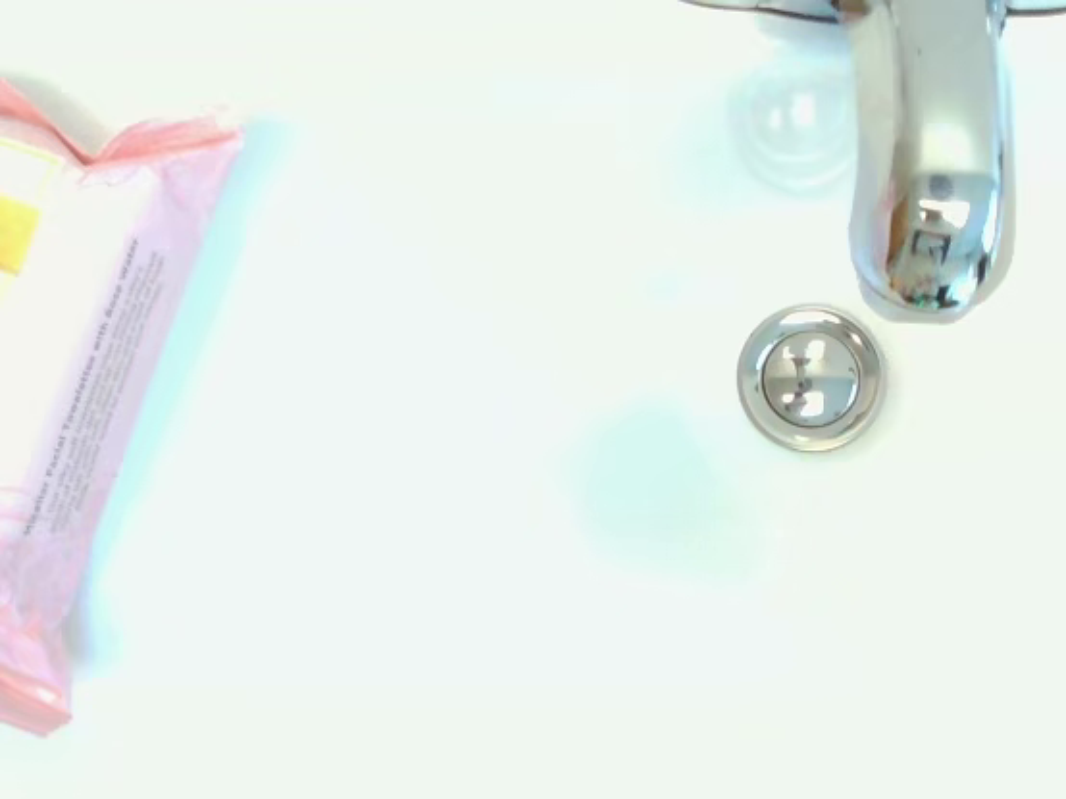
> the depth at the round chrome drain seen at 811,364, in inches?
18.9 inches
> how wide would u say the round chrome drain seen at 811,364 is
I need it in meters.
0.059 meters
